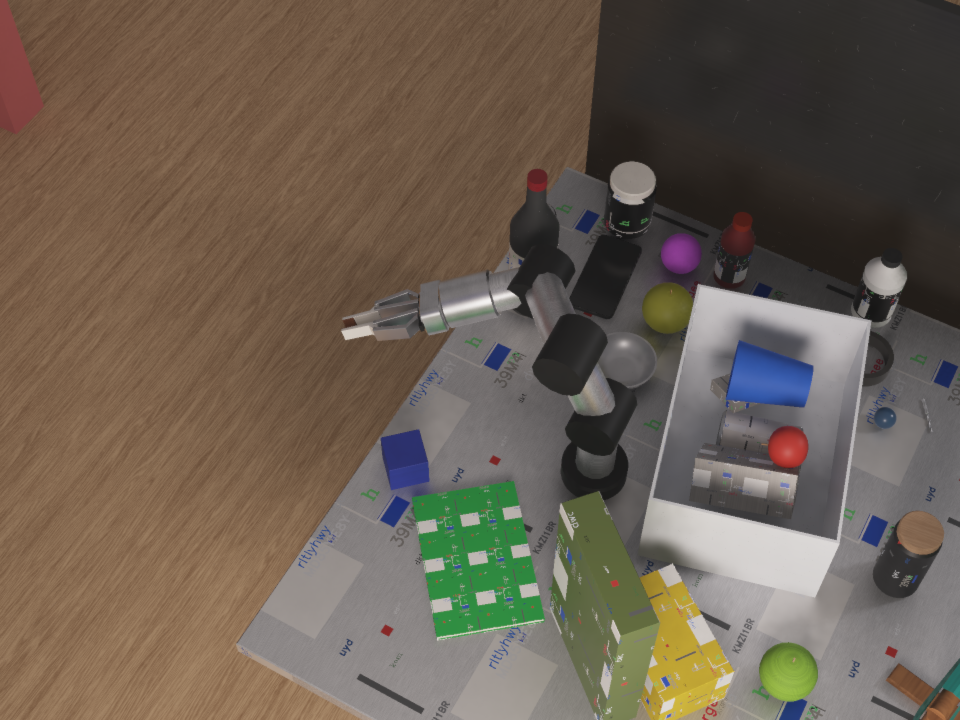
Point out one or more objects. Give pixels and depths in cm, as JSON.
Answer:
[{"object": "box", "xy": [743, 481], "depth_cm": 207.4}]

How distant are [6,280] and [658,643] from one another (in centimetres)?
189.2

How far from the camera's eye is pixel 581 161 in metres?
3.43

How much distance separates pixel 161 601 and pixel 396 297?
93.8cm

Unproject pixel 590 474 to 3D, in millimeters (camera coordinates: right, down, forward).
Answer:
(163, 169, 2163)

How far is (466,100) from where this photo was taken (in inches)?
139.42

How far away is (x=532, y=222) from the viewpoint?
220.3 centimetres

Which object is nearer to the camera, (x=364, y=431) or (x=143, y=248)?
(x=364, y=431)

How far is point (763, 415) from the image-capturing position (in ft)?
7.45

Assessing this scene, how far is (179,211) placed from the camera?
10.975 ft

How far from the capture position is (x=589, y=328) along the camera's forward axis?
1.98 m

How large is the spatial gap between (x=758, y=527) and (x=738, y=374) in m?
0.25

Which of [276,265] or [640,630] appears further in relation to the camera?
[276,265]

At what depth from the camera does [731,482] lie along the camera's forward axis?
2.08 m

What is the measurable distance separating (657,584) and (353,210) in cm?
158.2

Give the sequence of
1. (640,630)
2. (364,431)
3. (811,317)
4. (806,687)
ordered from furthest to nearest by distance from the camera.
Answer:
(364,431) > (811,317) > (806,687) > (640,630)

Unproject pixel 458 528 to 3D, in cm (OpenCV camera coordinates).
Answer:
(-3.2, 24.7, 215.1)

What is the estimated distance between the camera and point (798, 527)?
2163mm
